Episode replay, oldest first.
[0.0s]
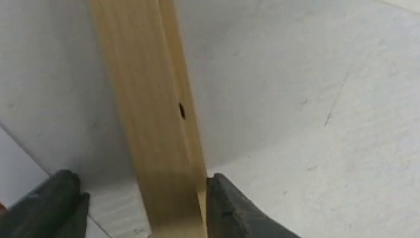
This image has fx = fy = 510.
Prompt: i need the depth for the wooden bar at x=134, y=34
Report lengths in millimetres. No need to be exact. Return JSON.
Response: {"result_mm": 120}

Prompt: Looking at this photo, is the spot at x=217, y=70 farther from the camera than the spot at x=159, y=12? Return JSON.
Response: {"result": true}

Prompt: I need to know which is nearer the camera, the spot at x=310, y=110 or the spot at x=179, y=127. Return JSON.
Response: {"result": "spot at x=179, y=127"}

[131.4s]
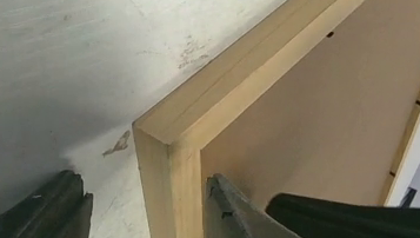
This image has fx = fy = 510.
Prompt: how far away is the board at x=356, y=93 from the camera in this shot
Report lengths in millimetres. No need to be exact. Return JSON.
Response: {"result_mm": 315}

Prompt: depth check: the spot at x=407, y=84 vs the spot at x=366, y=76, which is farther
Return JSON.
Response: {"result": "spot at x=407, y=84"}

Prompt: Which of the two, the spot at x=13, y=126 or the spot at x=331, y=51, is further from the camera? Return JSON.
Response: {"result": "spot at x=331, y=51"}

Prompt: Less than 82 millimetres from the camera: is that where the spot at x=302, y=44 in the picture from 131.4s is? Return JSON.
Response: {"result": false}

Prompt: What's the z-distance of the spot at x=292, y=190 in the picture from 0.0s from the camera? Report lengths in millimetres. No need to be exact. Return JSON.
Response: {"result_mm": 174}

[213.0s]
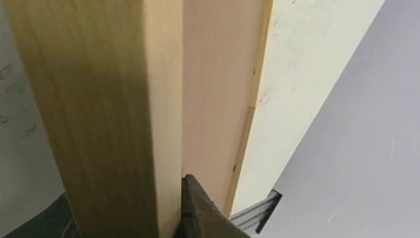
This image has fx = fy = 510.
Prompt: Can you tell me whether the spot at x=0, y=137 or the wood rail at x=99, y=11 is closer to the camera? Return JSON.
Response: {"result": "wood rail at x=99, y=11"}

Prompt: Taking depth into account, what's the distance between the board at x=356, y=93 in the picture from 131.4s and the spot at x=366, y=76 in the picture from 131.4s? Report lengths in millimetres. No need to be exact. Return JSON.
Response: {"result_mm": 12}

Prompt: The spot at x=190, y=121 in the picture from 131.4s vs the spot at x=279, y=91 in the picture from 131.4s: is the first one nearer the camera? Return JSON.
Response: {"result": true}

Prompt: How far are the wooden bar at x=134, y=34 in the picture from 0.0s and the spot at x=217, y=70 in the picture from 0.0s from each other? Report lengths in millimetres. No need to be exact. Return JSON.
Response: {"result_mm": 32}

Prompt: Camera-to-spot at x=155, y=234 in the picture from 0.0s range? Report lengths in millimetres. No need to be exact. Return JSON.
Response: {"result_mm": 151}

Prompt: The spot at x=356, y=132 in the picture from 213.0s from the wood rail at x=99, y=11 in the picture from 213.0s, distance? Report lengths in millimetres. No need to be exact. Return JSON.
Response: {"result_mm": 853}

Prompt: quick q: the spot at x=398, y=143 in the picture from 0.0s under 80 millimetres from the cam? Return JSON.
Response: {"result": false}

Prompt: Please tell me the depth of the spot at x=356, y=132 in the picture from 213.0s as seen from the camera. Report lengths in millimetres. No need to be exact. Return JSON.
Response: {"result_mm": 872}

